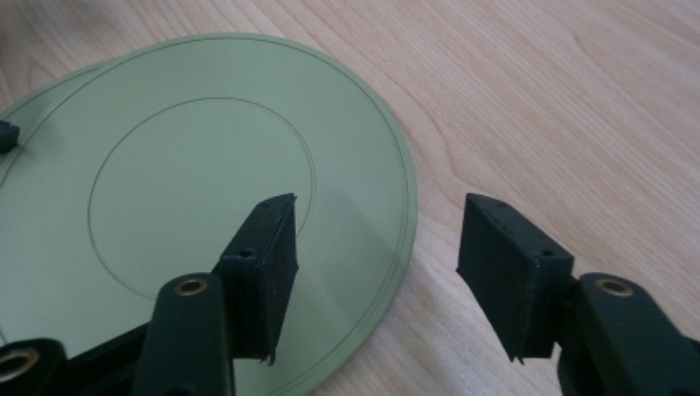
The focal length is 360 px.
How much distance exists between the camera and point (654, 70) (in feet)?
0.598

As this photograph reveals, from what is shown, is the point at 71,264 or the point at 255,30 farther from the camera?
the point at 255,30

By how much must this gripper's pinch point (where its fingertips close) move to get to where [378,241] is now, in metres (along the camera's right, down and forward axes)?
(0.001, 0.009, 0.012)

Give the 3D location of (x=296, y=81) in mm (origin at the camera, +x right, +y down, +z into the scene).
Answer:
(-24, -53, 164)

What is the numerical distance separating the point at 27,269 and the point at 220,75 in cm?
10.4

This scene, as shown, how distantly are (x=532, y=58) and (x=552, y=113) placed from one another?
1.35 inches

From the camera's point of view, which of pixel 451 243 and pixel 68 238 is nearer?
pixel 68 238

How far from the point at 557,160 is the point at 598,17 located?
0.331ft

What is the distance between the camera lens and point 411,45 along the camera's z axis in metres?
0.187

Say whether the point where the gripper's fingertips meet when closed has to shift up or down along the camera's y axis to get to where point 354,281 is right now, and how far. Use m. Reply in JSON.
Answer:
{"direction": "down", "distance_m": 0.020}

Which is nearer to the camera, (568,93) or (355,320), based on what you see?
(355,320)

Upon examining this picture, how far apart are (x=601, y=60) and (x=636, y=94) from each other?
2.5 centimetres

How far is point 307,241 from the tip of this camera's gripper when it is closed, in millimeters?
25

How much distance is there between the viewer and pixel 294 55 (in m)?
0.171

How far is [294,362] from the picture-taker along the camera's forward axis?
3.96 inches

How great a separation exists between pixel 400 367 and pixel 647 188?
133mm

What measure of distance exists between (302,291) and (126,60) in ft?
0.458

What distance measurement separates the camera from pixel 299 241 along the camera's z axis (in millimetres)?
120

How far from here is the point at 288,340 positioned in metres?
0.103

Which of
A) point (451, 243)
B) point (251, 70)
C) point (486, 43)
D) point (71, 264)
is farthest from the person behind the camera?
point (486, 43)

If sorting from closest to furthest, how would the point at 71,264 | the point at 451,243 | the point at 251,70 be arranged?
the point at 71,264 < the point at 451,243 < the point at 251,70

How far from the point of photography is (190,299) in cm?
6.0

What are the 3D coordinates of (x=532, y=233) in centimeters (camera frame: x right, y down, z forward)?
(4.1, 0.8, 7.9)

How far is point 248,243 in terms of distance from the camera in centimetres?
7.2

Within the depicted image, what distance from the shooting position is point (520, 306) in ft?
0.241

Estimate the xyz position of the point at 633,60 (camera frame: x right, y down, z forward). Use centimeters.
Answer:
(14.7, -7.1, 18.5)

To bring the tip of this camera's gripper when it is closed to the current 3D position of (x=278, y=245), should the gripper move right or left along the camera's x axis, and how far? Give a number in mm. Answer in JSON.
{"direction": "left", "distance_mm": 24}
